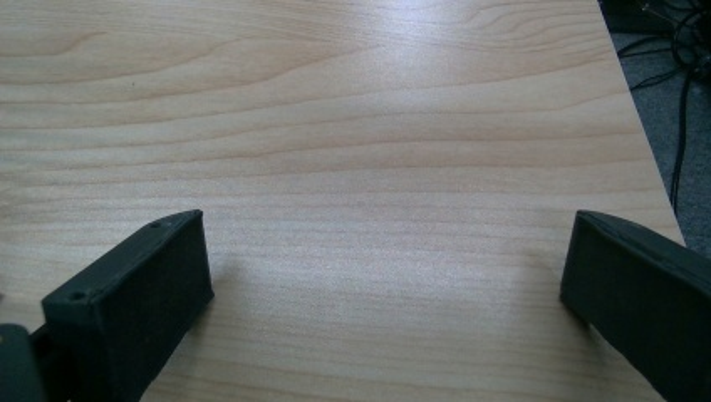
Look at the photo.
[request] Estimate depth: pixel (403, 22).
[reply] It's roughly 14.3 cm from the lens.
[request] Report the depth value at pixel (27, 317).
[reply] The depth is 9.2 cm.
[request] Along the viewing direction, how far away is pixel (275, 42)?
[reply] It's about 13.7 cm away.
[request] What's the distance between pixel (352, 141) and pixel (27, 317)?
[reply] ~9.9 cm
